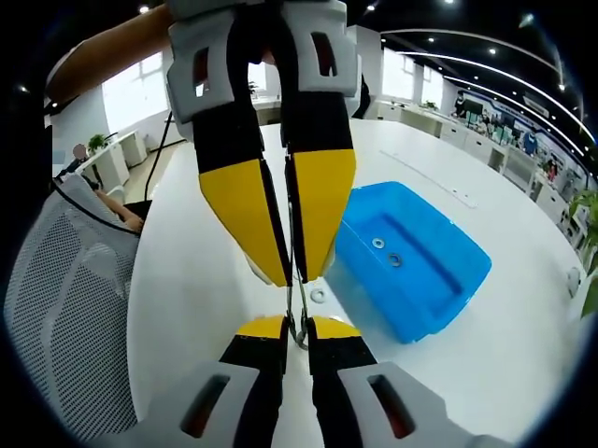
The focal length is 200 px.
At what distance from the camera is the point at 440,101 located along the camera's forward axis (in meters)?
3.813

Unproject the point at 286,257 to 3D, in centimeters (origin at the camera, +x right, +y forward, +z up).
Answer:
(-0.5, 7.2, -1.0)

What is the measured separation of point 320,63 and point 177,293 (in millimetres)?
222

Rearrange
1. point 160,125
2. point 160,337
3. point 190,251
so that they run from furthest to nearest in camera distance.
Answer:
1. point 160,125
2. point 190,251
3. point 160,337

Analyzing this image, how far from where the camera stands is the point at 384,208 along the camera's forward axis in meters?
0.256

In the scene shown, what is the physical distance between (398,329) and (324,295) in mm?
75

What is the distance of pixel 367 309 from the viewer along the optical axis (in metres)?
0.164

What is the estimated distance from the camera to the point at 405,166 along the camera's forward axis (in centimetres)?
41.3

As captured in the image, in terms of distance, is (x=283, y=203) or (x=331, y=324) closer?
(x=331, y=324)

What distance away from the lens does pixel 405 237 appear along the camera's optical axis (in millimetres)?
229

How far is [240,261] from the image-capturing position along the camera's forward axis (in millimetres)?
207

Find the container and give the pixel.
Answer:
(440, 279)

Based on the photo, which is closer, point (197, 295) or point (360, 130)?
point (197, 295)

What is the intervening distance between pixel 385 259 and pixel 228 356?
186mm

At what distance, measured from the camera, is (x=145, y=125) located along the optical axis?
2730 mm

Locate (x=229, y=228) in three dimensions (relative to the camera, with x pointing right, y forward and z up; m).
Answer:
(-0.024, 0.062, 0.000)

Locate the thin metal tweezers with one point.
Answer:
(302, 334)

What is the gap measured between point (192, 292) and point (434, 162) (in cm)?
62.9

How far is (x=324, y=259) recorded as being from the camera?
0.070 meters
